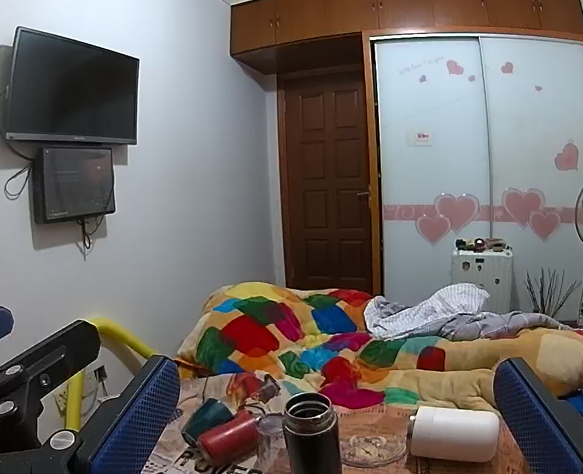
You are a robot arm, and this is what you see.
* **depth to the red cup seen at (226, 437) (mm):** 552
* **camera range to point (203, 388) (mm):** 972
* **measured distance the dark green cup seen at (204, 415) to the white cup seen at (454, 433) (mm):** 418
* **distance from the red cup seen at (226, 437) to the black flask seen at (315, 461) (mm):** 245
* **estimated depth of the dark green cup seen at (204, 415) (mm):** 598
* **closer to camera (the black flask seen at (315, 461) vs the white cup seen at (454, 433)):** black flask
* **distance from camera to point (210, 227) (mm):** 2450
